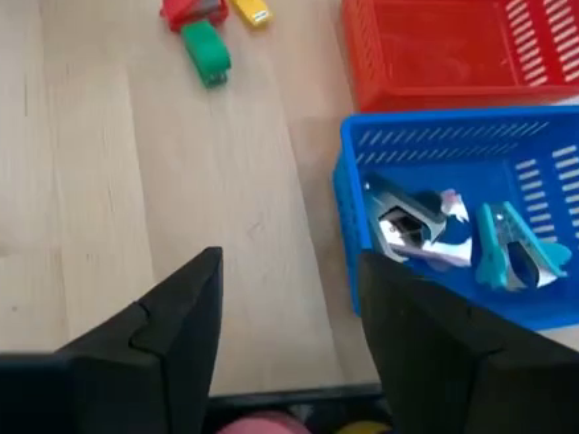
How far forward must the end effector still travel before its fingertips draw level with the blue basket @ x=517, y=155 in mm?
Answer: approx. 173 mm
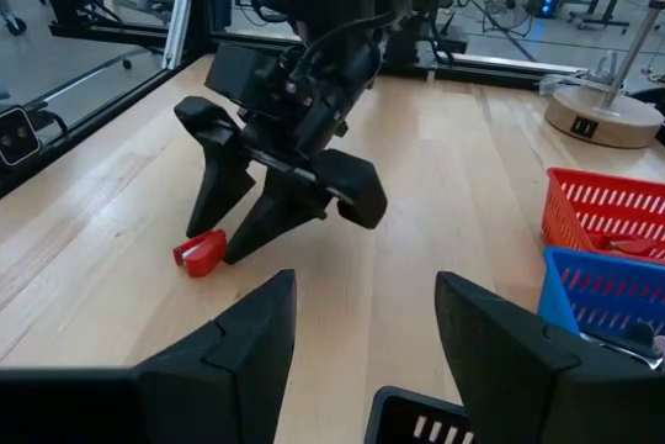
How far forward must the end effector still travel before its fingertips draw level with the blue basket @ x=606, y=291 in mm?
Answer: approx. 129 mm
